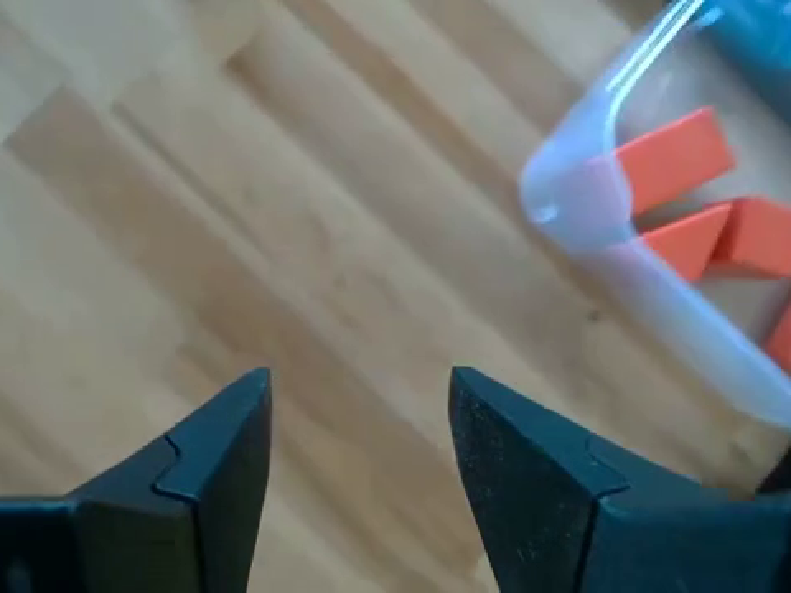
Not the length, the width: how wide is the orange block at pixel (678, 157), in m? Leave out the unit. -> 0.030
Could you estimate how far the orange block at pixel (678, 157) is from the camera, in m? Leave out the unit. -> 0.231
